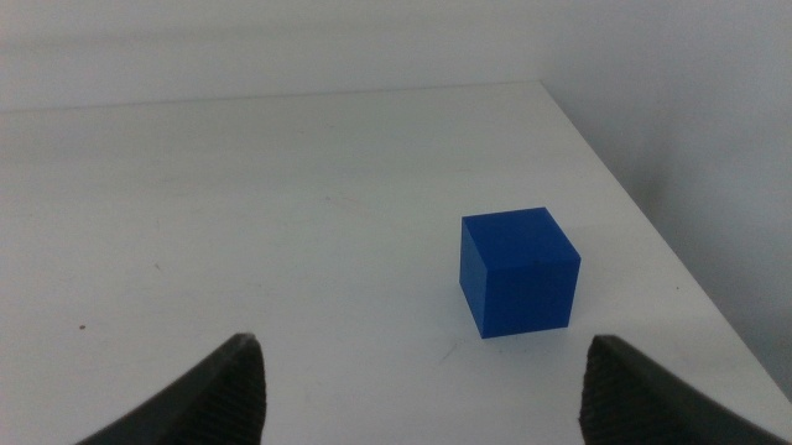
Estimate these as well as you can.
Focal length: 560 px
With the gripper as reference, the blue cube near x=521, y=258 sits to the right.
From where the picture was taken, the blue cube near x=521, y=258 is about 12 in away.
